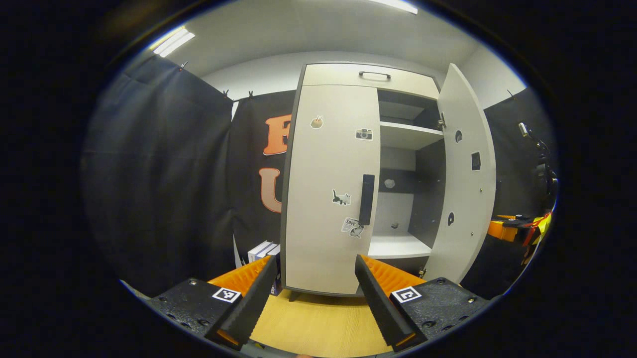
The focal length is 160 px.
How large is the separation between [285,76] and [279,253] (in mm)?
1400

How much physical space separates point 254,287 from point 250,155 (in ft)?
3.497

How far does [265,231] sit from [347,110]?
965 millimetres

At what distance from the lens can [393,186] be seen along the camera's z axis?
2.204ft

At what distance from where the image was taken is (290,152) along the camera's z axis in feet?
1.480

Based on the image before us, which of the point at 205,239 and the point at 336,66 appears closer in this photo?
the point at 336,66

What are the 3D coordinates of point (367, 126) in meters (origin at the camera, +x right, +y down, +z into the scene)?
(0.143, -0.182, 0.415)

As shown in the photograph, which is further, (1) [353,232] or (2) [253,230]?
(2) [253,230]

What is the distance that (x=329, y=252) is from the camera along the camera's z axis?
432 mm

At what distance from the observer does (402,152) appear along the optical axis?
0.661 meters

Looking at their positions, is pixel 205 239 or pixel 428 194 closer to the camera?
pixel 428 194

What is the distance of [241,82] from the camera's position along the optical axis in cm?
108.1

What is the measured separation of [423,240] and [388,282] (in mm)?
578

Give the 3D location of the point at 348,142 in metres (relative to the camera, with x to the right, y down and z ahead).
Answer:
(0.085, -0.123, 0.425)

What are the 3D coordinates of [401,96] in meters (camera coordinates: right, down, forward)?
(0.303, -0.349, 0.437)

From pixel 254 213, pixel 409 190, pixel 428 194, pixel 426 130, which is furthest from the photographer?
pixel 254 213

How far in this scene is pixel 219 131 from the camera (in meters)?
0.914

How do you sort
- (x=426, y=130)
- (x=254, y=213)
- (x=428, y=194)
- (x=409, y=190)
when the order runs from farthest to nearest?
(x=254, y=213), (x=409, y=190), (x=428, y=194), (x=426, y=130)

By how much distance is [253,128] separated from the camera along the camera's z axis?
1.025 m

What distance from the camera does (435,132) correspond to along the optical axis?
0.382 meters

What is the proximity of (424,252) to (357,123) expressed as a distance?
0.531 metres

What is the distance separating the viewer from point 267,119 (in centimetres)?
101.0

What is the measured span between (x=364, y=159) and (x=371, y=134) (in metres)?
0.087
